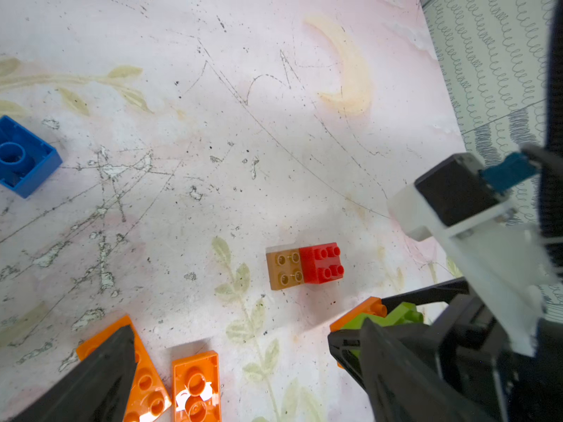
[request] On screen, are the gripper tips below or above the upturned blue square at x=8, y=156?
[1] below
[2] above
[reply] 1
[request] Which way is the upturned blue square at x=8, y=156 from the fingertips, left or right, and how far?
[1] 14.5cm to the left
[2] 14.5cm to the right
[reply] 1
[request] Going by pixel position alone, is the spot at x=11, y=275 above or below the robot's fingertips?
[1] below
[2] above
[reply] 2
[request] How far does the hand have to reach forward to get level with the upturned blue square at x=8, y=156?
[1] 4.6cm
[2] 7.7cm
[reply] 2
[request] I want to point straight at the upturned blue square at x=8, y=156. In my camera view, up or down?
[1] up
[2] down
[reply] 1
